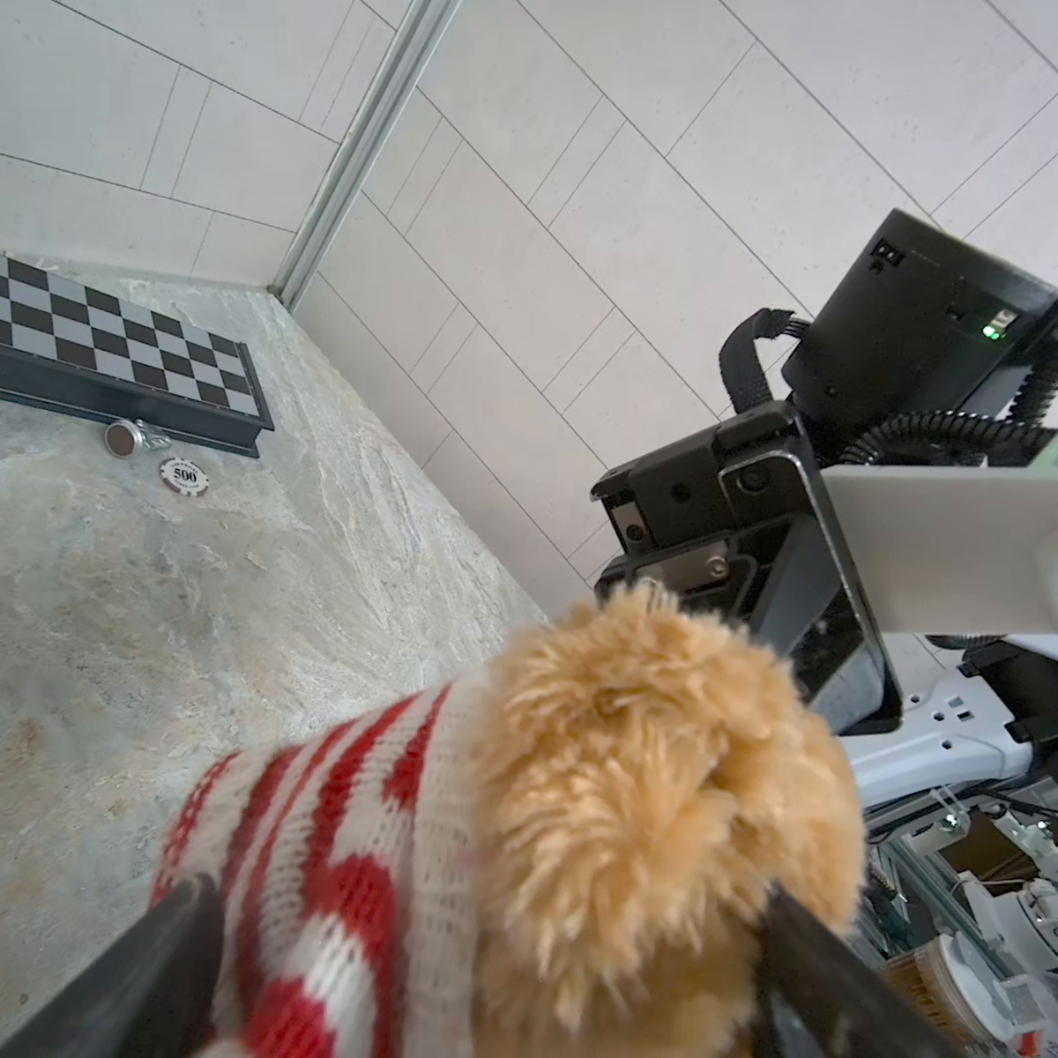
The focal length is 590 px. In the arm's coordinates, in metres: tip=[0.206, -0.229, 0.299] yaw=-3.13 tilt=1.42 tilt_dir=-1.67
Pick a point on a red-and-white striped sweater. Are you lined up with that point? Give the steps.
Red-and-white striped sweater: pixel (327, 831)
Where the gripper would land if lowered straight down: (466, 906)
Offset right in the image ≈ -0.025 m
Offset up in the image ≈ 0.004 m
Image right, in the arm's axes = (cos(yaw), sin(yaw)) = (cos(-3.13), sin(-3.13)) = (-1.000, -0.012)
Image up, in the arm's axes = (-sin(yaw), cos(yaw)) = (0.012, -1.000)
Move = offset right · image right + offset up · image up = -0.025 · (-1.000, -0.012) + 0.004 · (0.012, -1.000) = (0.025, -0.004) m
Target = tip + move = (0.206, -0.229) + (0.025, -0.004) = (0.231, -0.233) m
Distance to move = √(0.025² + (-0.004)²) = 0.025 m
Lined up (within 0.02 m)? 0.025 ≥ 0.02, so no
